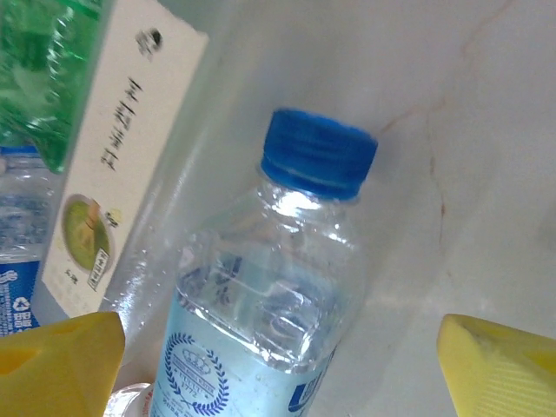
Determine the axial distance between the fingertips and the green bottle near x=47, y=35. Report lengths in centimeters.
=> 5.9 cm
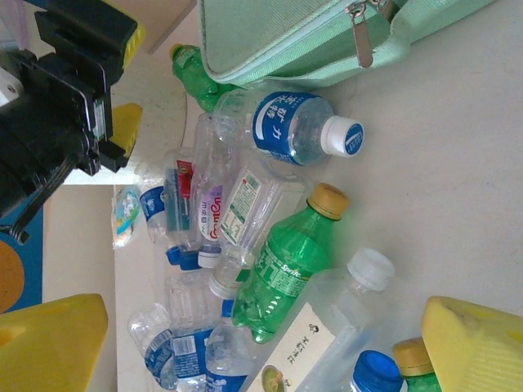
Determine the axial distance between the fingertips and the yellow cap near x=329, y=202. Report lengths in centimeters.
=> 15.5 cm
